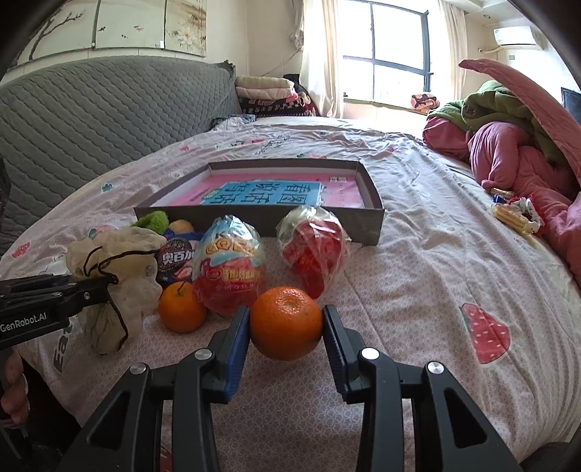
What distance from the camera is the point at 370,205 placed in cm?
26.0

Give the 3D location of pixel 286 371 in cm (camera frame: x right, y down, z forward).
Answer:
(-0.2, 7.8, 11.3)

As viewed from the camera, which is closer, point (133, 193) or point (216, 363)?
point (216, 363)

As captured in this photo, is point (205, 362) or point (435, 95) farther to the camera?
point (435, 95)

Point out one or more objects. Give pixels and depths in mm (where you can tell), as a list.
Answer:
- grey quilted headboard (88,115)
- shallow grey box (374,202)
- dark cookie packet (176,261): 175 mm

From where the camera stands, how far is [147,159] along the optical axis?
24.36 inches

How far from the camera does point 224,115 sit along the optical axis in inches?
59.42

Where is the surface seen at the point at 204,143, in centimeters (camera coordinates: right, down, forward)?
(-30.9, -34.3, 73.0)

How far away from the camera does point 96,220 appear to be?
0.920 ft

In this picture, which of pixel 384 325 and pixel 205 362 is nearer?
pixel 205 362

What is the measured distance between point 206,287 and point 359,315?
0.107m

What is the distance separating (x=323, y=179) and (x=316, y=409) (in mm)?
348

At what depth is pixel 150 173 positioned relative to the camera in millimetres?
477

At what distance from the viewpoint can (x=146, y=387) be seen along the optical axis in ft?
0.163

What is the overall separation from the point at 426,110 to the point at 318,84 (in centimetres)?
143.9

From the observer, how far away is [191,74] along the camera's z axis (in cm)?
106.0

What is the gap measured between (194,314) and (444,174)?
532 millimetres

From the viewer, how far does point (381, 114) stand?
2.422 meters
